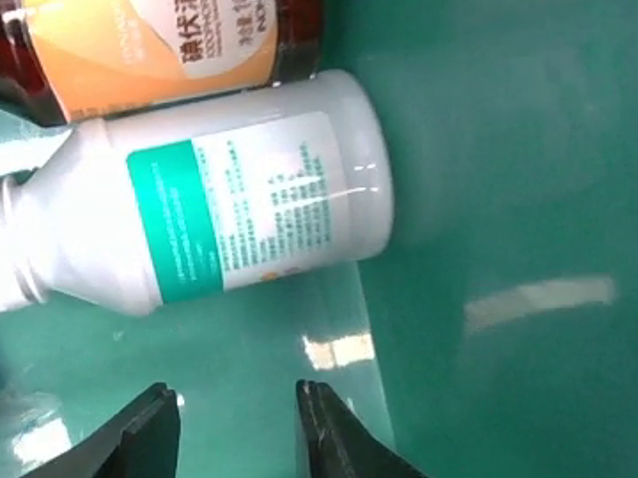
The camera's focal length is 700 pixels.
The actual distance between the point at (401, 477) and the point at (389, 62) is close to 8.2 cm.
Measured from the camera, the point at (427, 377) sits behind the point at (389, 62) by 2.9 cm.
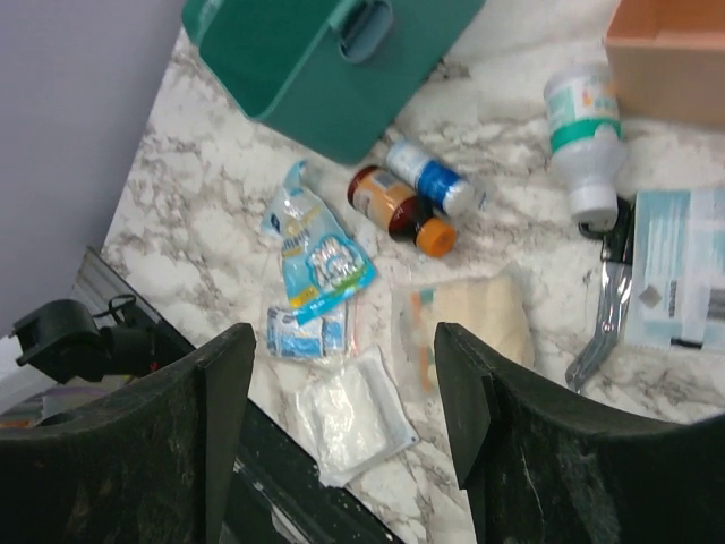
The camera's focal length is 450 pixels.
The actual distance between the point at (576, 232) and the point at (62, 246) is close to 77.8 cm.
Measured from the camera, the point at (158, 299) sits behind the point at (406, 277) by 22.5 cm.
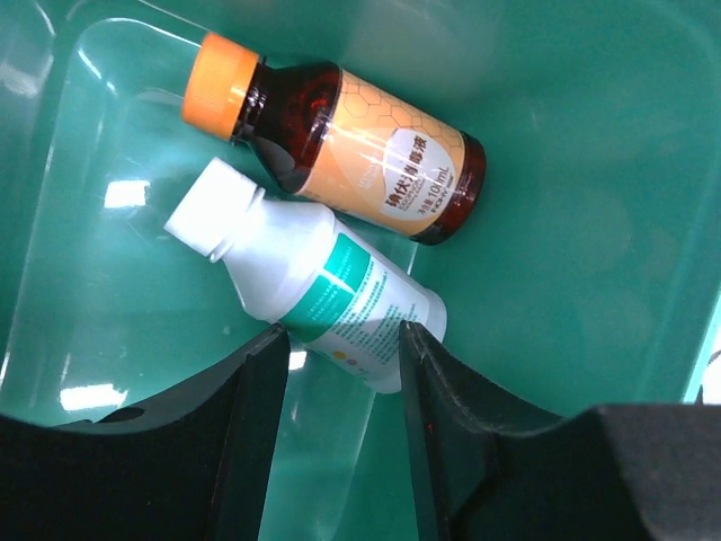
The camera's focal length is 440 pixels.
The actual distance between the point at (566, 346) and the point at (404, 69) is close to 9.7 cm.
Measured from the camera, the point at (355, 486) sits behind the point at (104, 182) by 5.2 cm.
